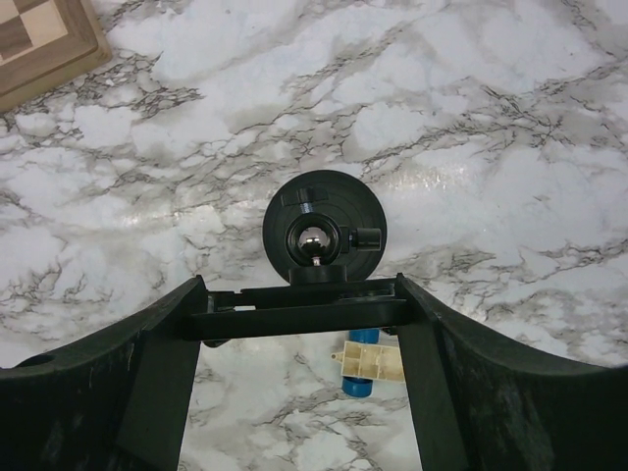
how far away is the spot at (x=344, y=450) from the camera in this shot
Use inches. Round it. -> 14in
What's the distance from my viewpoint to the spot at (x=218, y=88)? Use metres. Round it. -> 0.36m
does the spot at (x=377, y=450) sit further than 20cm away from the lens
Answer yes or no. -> Yes
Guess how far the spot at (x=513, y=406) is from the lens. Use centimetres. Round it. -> 6cm
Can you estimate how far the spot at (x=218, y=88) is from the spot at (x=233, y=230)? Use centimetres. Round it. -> 13cm
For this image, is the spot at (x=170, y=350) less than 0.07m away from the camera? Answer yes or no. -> No
